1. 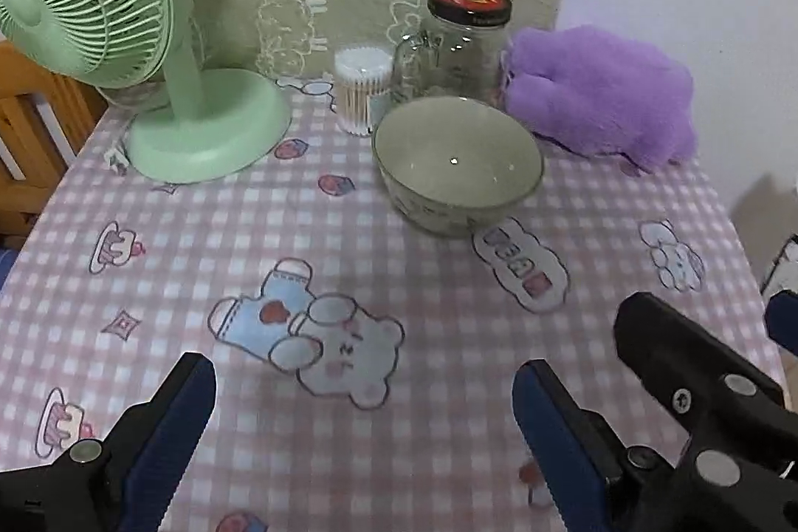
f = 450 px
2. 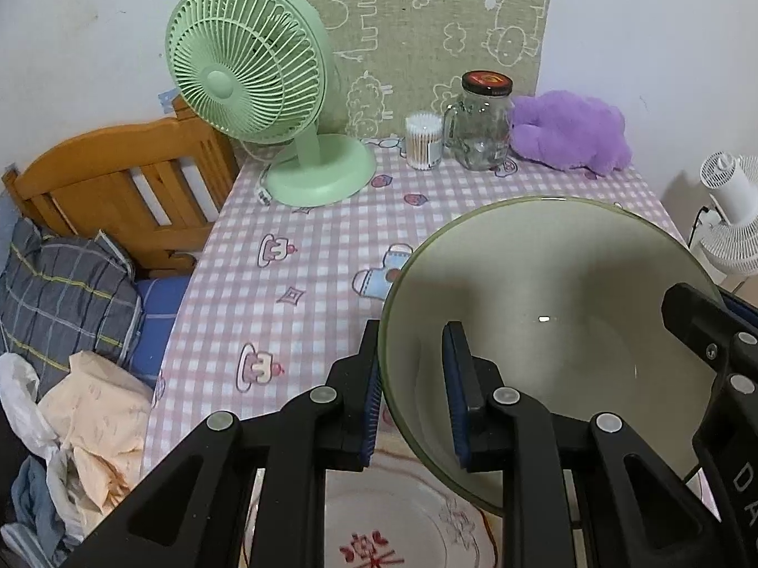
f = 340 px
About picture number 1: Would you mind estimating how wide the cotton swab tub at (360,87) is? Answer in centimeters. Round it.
Around 5 centimeters across.

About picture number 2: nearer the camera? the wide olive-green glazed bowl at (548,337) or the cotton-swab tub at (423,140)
Pretty sure it's the wide olive-green glazed bowl.

